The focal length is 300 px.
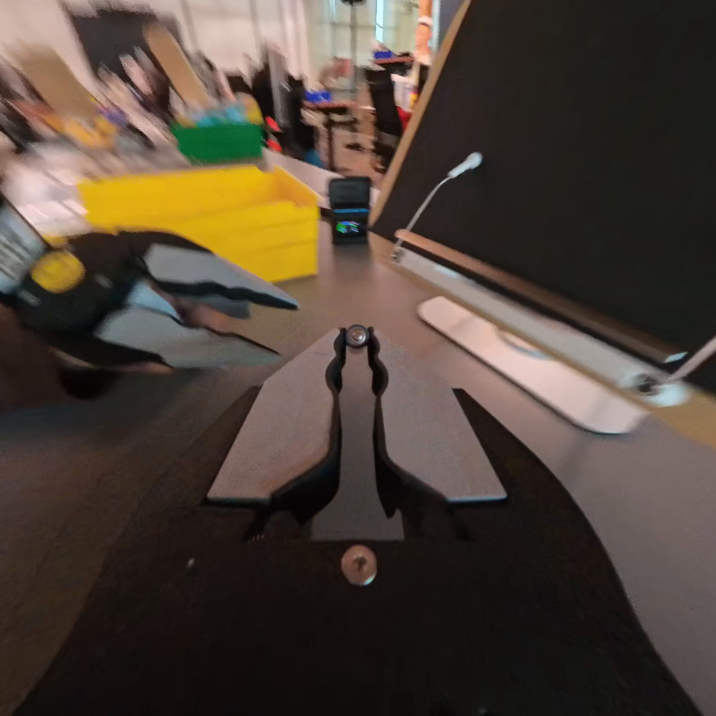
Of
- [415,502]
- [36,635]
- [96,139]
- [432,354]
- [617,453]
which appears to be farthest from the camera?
[96,139]

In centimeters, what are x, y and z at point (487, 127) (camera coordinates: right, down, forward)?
(9.9, -17.7, 23.1)

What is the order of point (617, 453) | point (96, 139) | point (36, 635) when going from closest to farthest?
point (36, 635) < point (617, 453) < point (96, 139)

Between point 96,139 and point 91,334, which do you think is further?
point 96,139

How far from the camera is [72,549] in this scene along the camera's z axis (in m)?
0.18

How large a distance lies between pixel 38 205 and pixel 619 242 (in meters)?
1.01

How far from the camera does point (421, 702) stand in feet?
0.12

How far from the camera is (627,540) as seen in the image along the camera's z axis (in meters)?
0.18

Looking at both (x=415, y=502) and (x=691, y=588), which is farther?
(x=691, y=588)

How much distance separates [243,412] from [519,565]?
0.07 meters

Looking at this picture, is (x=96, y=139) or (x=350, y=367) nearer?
(x=350, y=367)

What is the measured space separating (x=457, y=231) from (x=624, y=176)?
10.1cm

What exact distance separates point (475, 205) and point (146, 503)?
0.27 m

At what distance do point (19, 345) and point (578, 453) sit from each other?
418 millimetres

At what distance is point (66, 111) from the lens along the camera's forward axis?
128.4 cm

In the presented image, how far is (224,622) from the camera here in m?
0.04

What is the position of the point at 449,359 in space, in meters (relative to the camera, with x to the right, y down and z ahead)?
(0.091, 0.002, 0.302)

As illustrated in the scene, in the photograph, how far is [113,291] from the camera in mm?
184

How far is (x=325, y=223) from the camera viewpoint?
23.29 inches

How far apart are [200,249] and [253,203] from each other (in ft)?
1.23

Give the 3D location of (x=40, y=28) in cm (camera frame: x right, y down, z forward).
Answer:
(-446.0, -461.6, 420.5)

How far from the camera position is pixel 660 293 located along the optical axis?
165mm

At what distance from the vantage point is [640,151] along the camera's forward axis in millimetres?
172
